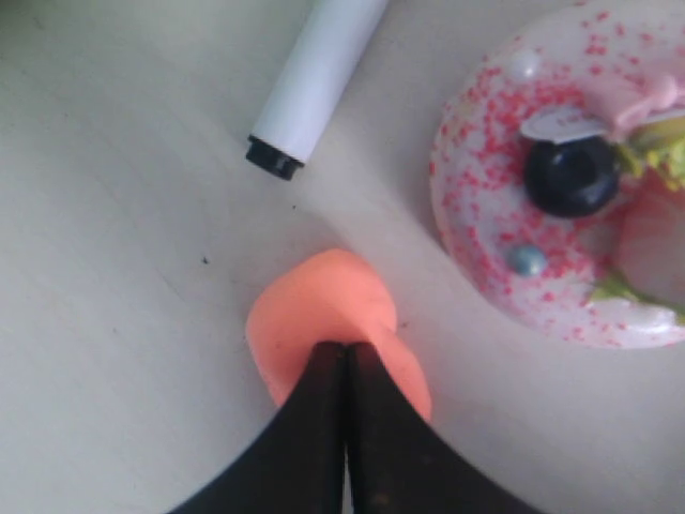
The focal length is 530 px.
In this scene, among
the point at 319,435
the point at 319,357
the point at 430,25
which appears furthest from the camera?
the point at 430,25

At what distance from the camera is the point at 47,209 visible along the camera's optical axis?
143mm

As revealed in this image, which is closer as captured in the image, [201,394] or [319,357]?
[319,357]

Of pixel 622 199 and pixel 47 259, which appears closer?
pixel 622 199

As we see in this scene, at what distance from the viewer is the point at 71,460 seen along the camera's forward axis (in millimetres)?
147

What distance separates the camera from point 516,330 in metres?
0.13

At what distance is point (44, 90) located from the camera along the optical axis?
5.56 inches

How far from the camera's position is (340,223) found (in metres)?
0.14

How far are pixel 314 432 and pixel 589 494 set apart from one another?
9.3 centimetres

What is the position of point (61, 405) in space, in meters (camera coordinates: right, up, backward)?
(-0.077, -0.046, -0.146)

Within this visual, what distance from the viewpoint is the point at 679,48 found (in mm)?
89

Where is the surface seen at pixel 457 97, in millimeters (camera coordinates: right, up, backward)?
(23, 28, -105)

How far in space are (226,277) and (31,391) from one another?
0.06 meters

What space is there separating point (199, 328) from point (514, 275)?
8.4 centimetres

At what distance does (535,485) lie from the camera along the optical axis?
13.5cm

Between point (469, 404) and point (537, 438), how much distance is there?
0.02 metres

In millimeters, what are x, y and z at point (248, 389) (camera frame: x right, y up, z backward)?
(-24, -41, -141)

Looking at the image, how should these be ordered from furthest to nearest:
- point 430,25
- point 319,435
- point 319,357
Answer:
point 430,25
point 319,357
point 319,435

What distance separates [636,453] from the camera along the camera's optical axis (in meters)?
0.13

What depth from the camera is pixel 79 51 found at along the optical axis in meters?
0.14

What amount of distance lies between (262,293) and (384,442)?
58 mm

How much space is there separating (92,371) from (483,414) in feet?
0.34

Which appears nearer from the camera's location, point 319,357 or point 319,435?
point 319,435
